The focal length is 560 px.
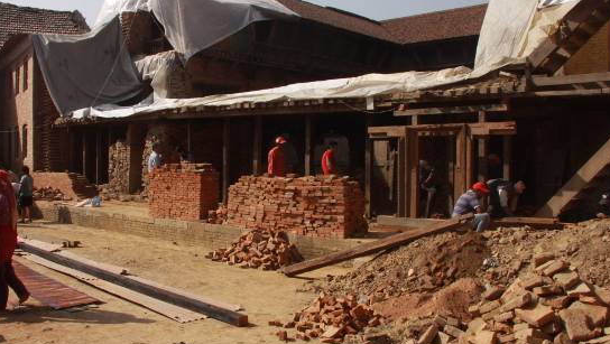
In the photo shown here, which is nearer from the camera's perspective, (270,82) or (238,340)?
(238,340)

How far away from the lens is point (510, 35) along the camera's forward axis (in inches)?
458

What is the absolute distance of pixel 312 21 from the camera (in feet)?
64.1

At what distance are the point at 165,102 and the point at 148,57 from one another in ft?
12.2

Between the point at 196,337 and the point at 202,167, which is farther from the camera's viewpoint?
the point at 202,167

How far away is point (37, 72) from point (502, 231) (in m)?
19.8

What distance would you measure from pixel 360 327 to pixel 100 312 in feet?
10.3

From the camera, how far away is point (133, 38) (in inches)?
799

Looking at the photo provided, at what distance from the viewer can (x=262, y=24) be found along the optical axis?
1898 cm

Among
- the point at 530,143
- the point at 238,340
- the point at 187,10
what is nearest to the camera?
the point at 238,340

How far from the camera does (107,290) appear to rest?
25.1 ft

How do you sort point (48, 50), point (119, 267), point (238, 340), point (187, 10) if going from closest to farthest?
point (238, 340), point (119, 267), point (187, 10), point (48, 50)

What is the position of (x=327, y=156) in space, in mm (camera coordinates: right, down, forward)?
(437, -307, 10898)

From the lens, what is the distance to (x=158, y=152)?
15.5 m

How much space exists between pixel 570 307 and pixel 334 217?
201 inches

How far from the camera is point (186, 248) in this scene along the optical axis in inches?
476

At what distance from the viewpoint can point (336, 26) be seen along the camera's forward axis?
20496 millimetres

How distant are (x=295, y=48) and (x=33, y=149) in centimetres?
1114

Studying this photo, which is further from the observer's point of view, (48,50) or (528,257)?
(48,50)

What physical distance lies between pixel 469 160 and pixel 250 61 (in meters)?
10.5

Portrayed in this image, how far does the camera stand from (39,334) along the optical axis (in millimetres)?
5776

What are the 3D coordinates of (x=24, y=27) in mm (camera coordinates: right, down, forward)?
(-13882, -7145, 26713)

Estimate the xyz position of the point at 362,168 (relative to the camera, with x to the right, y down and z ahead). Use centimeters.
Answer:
(154, -10, 1526)
